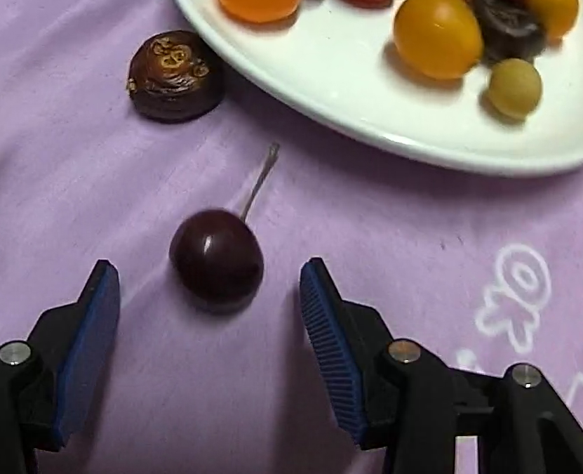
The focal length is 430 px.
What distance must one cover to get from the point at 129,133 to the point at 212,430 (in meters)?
0.12

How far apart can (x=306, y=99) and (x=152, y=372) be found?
0.315 feet

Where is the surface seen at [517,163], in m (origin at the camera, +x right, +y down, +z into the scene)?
(0.072, -0.019, 0.122)

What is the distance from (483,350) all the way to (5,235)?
0.579 feet

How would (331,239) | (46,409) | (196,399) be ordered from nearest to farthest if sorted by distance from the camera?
(46,409), (196,399), (331,239)

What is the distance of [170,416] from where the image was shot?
0.12m

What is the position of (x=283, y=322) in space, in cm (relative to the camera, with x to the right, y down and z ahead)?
(-0.2, 2.7, 13.6)

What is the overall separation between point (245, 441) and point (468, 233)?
10.3 centimetres

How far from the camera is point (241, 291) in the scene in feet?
0.40

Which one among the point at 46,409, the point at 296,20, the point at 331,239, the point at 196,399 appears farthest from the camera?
the point at 296,20

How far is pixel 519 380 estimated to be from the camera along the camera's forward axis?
79 mm

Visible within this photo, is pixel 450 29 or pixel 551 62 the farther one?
pixel 551 62

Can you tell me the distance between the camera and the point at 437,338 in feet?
0.45

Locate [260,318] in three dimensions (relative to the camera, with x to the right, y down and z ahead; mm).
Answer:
(-9, 26, 135)

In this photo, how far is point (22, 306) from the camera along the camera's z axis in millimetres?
127

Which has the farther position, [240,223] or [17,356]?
[240,223]

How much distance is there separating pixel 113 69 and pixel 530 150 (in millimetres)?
175

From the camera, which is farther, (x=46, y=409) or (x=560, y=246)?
(x=560, y=246)

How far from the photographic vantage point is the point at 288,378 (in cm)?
12.9

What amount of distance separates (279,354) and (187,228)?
48 millimetres

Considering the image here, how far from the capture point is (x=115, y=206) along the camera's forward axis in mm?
145

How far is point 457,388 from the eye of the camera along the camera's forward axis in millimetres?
85

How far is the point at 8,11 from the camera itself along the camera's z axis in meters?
0.18
